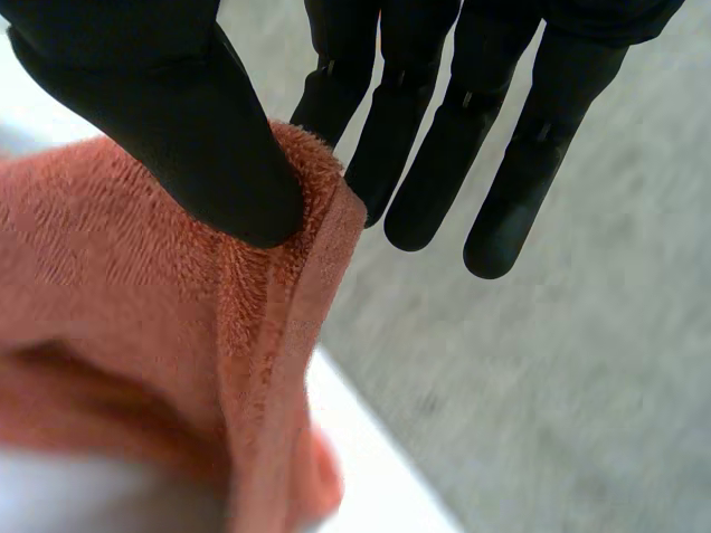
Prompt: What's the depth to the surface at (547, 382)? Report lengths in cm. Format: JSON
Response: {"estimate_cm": 53.0}

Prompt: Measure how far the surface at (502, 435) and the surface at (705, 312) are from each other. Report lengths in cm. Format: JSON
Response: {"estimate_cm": 26.3}

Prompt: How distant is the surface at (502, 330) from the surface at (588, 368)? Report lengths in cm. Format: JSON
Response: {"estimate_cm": 10.4}

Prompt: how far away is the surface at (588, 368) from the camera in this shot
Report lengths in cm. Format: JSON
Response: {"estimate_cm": 51.4}

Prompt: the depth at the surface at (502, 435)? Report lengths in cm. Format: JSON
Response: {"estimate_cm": 54.5}

